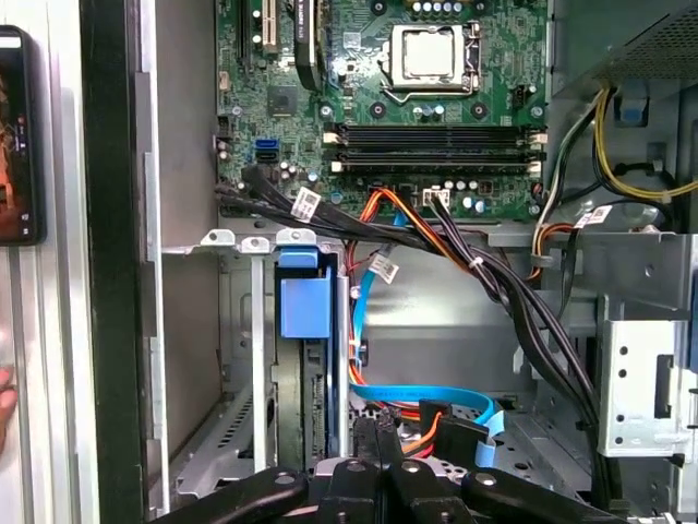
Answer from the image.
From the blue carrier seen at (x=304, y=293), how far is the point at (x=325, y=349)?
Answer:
2.9cm.
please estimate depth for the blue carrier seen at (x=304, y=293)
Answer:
18.9cm.
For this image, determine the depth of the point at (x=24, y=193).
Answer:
33.3cm.
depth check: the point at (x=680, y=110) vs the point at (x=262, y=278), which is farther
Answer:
The point at (x=680, y=110).
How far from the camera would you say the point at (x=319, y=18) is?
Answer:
25.0cm.
